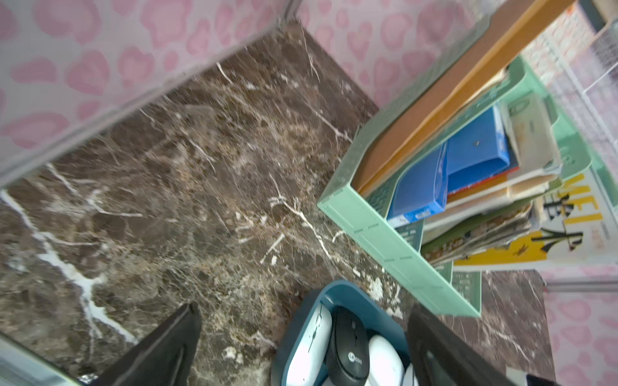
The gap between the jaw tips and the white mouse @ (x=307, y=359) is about 21.6cm.
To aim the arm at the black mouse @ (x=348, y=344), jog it 6.2cm right and 20.6cm down.
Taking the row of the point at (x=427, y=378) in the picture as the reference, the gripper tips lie above it.
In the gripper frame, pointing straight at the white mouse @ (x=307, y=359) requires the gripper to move down.
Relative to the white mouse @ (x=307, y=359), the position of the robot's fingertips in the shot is higher.
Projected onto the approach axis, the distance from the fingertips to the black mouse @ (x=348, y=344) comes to 10.5cm.
